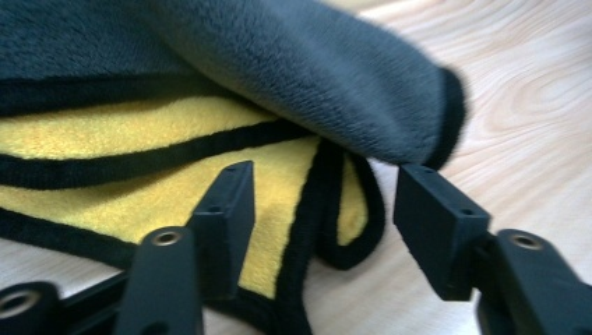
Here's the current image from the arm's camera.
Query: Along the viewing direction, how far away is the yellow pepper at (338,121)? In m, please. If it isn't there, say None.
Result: None
Query: Depth to pixel (207,218), please. In m, please.
Result: From the viewpoint of this photo, pixel (207,218) is 0.068 metres away.
Query: What's the depth to the cloth at (300,203)? In m, please. If it isn't there, say None.
Result: The cloth at (300,203) is at a depth of 0.112 metres.
